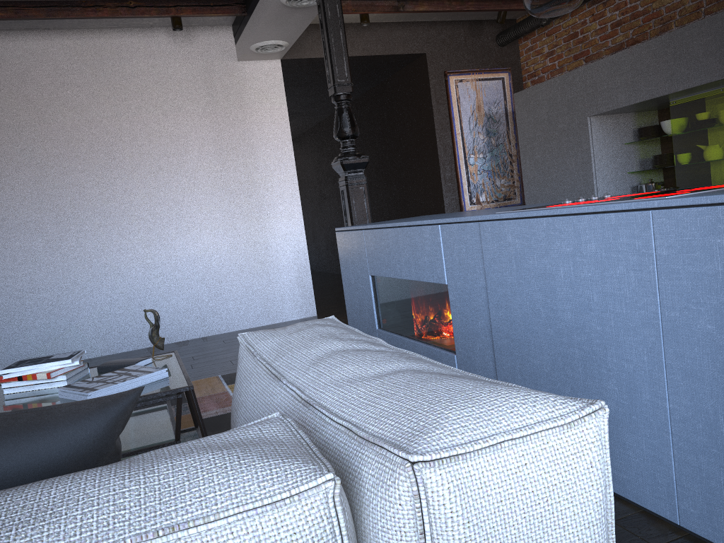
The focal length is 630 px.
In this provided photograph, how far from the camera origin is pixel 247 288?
19.0 feet

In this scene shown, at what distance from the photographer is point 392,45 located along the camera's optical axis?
6173 mm

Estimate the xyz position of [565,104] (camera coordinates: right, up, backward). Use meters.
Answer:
(1.66, 1.39, -5.11)

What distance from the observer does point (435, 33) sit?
6.33 metres

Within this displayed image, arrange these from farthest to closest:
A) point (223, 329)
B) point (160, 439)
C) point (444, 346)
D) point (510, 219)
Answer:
1. point (223, 329)
2. point (444, 346)
3. point (160, 439)
4. point (510, 219)

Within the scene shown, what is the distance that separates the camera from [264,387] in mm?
1187

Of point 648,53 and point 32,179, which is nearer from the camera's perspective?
point 648,53

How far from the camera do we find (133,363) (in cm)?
251

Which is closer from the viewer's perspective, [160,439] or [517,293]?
[517,293]

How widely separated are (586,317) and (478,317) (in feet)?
2.03

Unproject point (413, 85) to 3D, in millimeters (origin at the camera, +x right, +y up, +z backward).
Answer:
(552, 2022, -6658)

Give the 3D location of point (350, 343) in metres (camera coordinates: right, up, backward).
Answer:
(-0.02, -0.13, -1.22)

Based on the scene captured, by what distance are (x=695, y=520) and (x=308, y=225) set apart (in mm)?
10080

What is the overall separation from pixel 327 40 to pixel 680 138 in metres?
2.63

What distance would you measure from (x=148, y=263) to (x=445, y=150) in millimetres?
3109

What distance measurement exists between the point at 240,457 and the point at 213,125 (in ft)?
17.4

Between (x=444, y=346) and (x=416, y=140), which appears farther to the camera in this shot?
(x=416, y=140)

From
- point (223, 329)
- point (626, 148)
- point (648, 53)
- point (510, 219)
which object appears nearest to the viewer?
point (510, 219)

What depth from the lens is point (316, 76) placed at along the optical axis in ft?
21.8

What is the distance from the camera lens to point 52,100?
515 cm

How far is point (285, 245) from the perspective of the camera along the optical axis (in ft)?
19.3

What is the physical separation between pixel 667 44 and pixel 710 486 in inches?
138

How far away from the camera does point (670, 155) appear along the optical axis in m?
4.77
